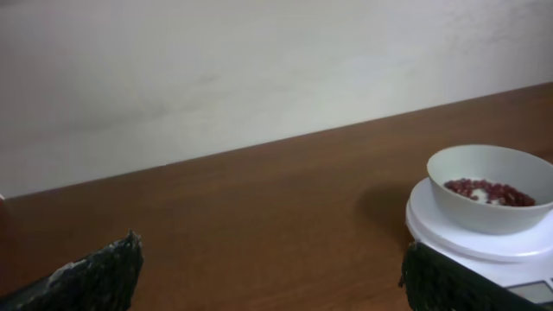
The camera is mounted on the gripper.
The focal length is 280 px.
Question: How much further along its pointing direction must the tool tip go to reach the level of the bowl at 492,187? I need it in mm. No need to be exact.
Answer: Around 214 millimetres.

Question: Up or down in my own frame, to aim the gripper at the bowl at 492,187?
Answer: Down.

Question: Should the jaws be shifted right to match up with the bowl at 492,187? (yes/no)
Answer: Yes.

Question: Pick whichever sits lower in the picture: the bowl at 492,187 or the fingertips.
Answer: The fingertips.

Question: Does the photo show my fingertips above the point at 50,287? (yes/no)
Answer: Yes.

